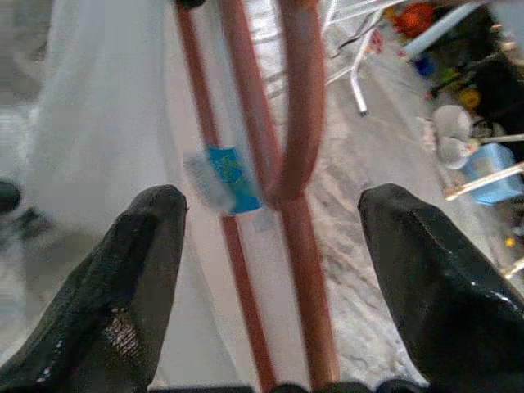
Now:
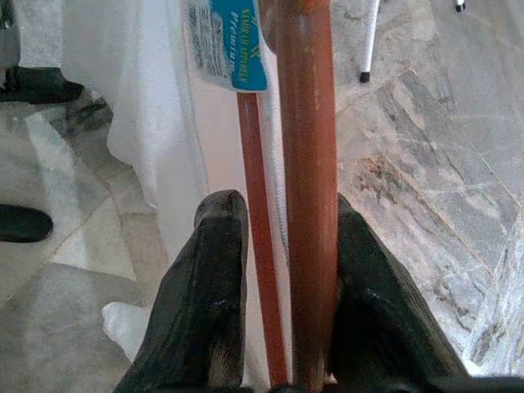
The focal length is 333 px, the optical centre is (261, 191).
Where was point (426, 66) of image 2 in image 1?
[345, 159]
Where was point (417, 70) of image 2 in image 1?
[338, 163]
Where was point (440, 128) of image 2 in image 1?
hidden
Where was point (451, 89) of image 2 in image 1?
[370, 176]
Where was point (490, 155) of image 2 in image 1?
hidden
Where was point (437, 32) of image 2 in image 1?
[350, 131]
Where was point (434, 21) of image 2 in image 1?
[346, 124]
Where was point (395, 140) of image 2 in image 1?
[331, 224]
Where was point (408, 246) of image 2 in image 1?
[359, 324]
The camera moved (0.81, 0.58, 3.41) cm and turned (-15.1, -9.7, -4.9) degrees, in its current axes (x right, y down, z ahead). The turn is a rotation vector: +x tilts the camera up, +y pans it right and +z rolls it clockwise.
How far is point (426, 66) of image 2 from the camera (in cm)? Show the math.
Same point in image 1: (345, 159)
Lens distortion: small
With the camera's turn undone = (345, 159) rotated by (15.1, 9.7, 4.9) degrees = (423, 72)
Parallax in y = 72 − 66 = 6 px, too small to triangulate
Depth by eye ≈ 109.7 cm
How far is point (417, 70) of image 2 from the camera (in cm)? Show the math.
Same point in image 1: (338, 163)
Lens distortion: small
With the camera's turn undone = (338, 163) rotated by (15.1, 9.7, 4.9) degrees = (414, 76)
Parallax in y = 76 − 70 = 6 px, too small to triangulate
Depth by eye ≈ 108.1 cm
